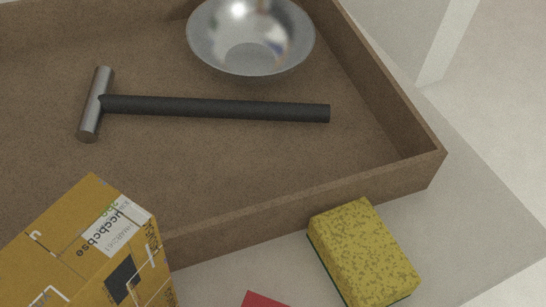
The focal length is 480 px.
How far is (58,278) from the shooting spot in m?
0.28

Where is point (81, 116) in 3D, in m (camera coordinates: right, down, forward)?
(-0.233, -0.046, 0.591)

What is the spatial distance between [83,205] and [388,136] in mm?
423

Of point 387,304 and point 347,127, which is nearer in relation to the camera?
point 387,304

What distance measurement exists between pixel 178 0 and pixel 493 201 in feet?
1.69

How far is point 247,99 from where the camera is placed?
0.66 meters

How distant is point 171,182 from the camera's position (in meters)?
0.57

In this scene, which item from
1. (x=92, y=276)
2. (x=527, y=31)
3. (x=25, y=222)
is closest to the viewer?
(x=92, y=276)

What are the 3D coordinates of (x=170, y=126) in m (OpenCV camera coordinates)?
(-0.132, -0.035, 0.621)

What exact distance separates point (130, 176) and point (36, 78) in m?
0.21

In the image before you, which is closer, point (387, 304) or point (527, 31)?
point (387, 304)

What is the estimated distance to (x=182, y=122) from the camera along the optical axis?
2.057 ft

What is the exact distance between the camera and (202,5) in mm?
679

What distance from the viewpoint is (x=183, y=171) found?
0.58m

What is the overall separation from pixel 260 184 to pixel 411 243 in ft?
0.61

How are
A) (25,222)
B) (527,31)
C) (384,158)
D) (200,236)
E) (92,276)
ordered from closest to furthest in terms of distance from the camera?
(92,276) < (200,236) < (25,222) < (384,158) < (527,31)

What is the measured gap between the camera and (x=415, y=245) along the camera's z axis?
548 mm

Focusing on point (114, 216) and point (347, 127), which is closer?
point (114, 216)

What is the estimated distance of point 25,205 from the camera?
1.778 feet

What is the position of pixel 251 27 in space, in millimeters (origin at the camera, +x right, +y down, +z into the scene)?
(-31, -189, 723)

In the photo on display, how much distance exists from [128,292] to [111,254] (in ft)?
0.19

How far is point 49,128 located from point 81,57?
12.9 cm

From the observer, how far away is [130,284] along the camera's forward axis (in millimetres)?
334
